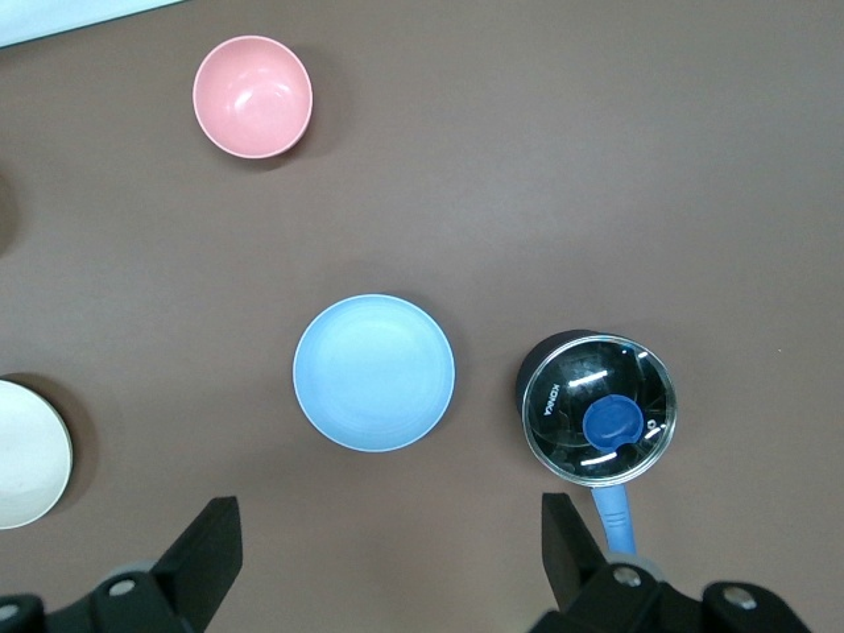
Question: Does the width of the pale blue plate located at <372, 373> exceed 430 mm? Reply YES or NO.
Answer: NO

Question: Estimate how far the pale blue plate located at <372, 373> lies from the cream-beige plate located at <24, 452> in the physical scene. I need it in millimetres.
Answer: 455

